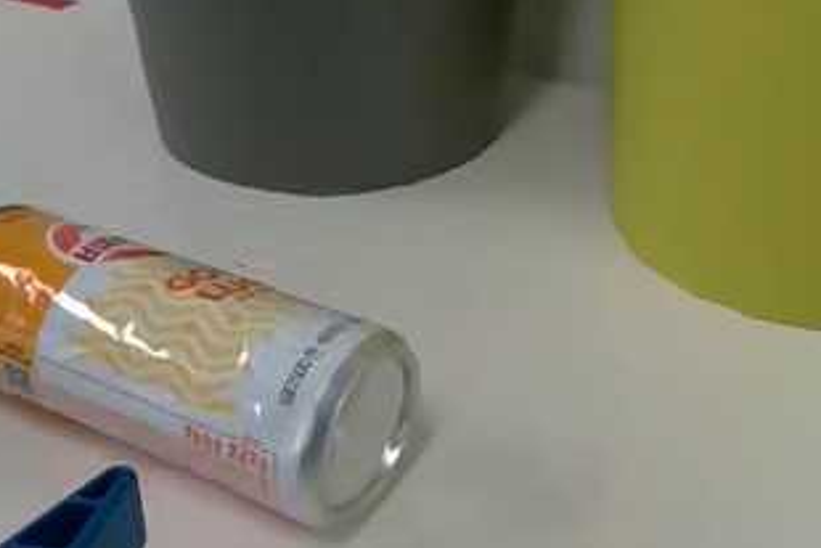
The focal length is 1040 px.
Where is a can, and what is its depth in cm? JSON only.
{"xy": [244, 385], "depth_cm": 24.9}
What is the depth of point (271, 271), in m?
0.375
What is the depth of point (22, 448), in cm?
29.0
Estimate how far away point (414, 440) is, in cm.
30.3
